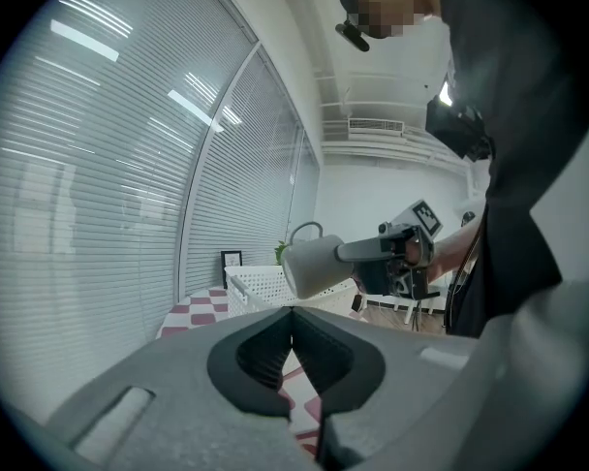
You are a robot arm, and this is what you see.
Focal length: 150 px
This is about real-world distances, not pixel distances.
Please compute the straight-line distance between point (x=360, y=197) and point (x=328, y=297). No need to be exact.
A string stretched from point (x=360, y=197) to point (x=328, y=297) would measure 106 inches.
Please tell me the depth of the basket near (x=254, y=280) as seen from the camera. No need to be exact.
The basket near (x=254, y=280) lies at roughly 18 inches from the camera.
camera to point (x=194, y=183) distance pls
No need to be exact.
From the viewpoint of this photo, point (x=194, y=183) is 21 inches away.
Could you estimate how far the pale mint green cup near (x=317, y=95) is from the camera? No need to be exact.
I'd need a view that shows the pale mint green cup, and this one doesn't.
